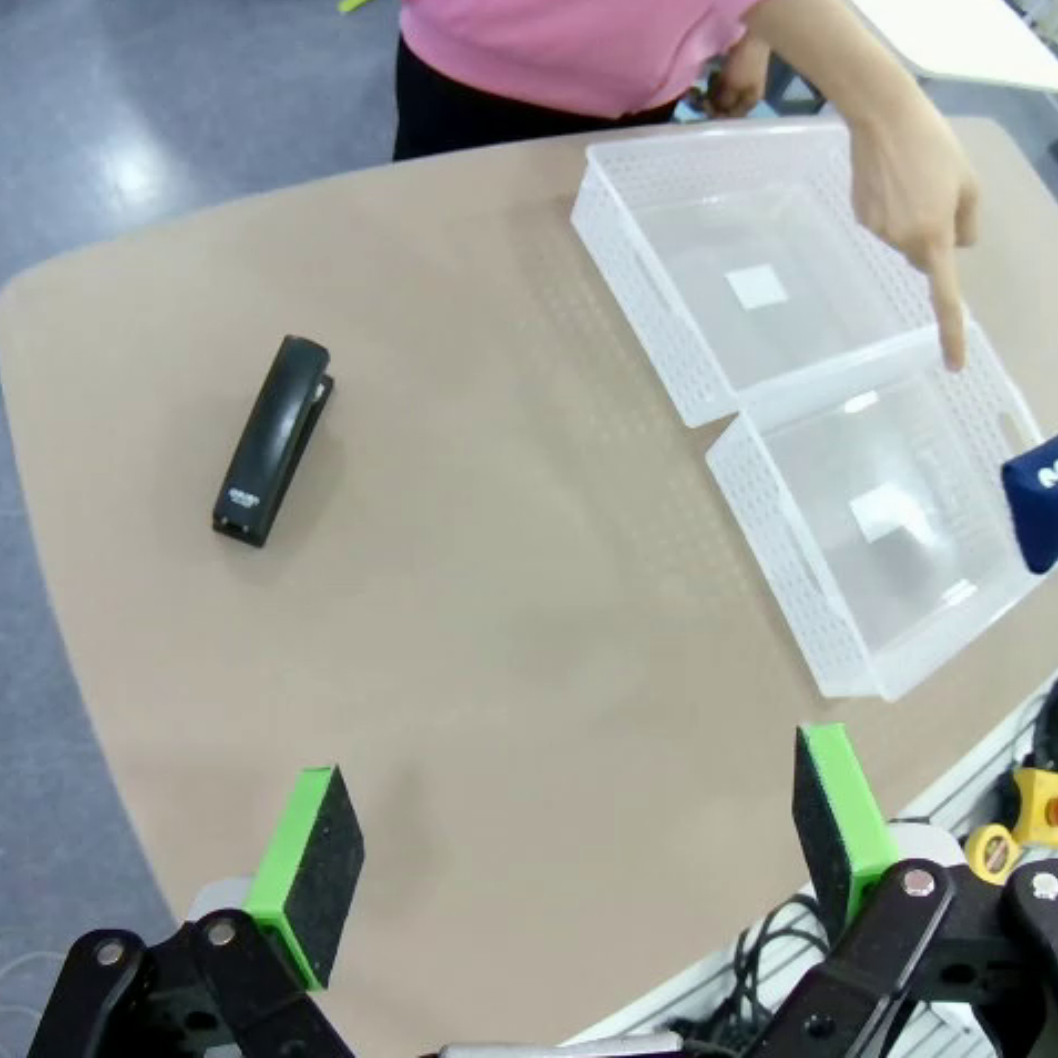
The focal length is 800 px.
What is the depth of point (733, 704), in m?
0.513
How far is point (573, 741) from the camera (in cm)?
47.7
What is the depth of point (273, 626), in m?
0.451
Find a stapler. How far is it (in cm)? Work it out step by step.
Position in the image: (273, 438)
Edges: (231, 535), (317, 343)
Size in pixels = √((317 − 231)² + (535 − 343)²) = 210 px
Actual size ≈ 12.0 cm
Depth = focal length × actual size ÷ size in pixels = 800 × 12.0 ÷ 210 = 45.7 cm
